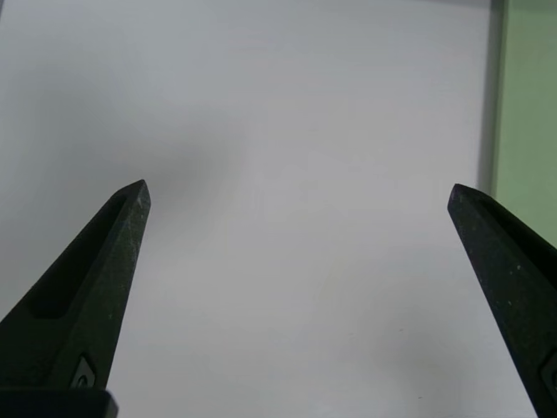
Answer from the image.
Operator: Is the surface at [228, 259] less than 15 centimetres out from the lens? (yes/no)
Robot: No.
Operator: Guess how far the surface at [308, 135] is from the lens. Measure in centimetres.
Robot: 33.1 centimetres.
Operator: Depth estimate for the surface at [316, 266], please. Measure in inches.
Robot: 12.5 inches.
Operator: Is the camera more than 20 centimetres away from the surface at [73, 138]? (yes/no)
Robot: Yes.
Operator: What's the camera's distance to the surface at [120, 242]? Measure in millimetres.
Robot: 95 millimetres.
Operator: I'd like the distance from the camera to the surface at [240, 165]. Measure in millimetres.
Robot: 326 millimetres.
